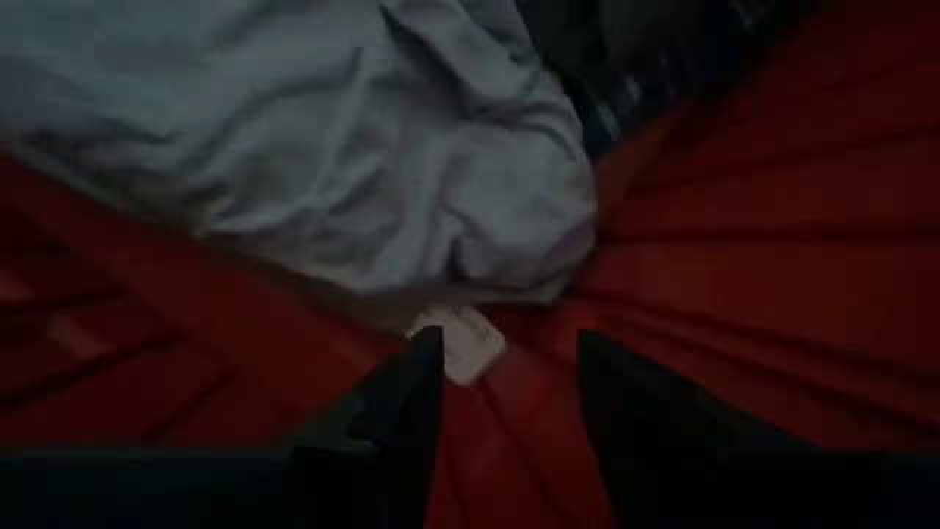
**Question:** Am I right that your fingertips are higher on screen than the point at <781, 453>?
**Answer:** yes

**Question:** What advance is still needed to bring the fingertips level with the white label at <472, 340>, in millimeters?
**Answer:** 113

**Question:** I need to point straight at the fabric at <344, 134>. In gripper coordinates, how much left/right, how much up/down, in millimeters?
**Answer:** 61 left / 42 up

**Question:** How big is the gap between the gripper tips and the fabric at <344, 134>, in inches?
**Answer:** 4.7

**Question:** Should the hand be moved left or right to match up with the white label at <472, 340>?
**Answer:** left

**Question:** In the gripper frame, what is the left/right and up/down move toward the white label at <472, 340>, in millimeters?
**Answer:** 11 left / 58 down

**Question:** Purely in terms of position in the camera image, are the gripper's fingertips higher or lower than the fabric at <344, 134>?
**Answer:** lower

